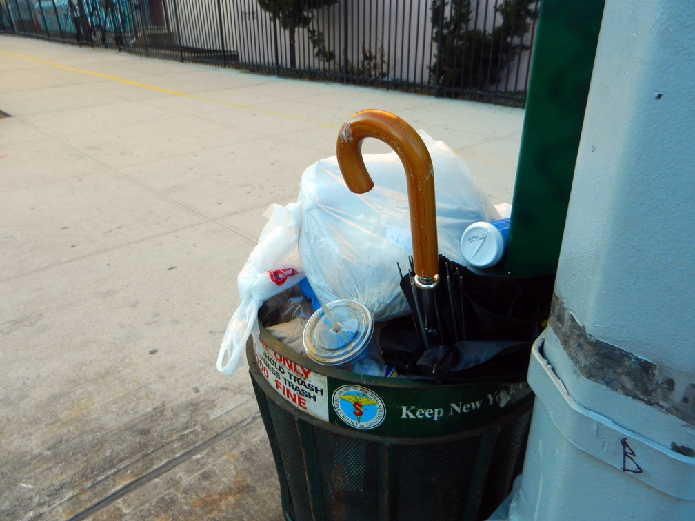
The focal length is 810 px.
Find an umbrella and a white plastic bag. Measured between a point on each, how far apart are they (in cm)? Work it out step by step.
Umbrella: at (464, 295), depth ≈ 96.8 cm
White plastic bag: at (379, 227), depth ≈ 112.1 cm
Gap across the image ≈ 13.1 cm
Depth gap = 112.1 - 96.8 = 15.3 cm
Straight-line distance = √(gap across the image² + depth gap²) = √(13.1² + 15.3²) = 20.1 cm
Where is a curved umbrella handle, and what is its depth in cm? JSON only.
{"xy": [413, 172], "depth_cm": 87.1}
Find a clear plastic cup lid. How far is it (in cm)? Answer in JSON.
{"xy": [338, 333], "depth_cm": 99.9}
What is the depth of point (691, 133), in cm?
64.5
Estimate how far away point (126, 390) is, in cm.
163.6
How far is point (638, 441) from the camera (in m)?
0.731
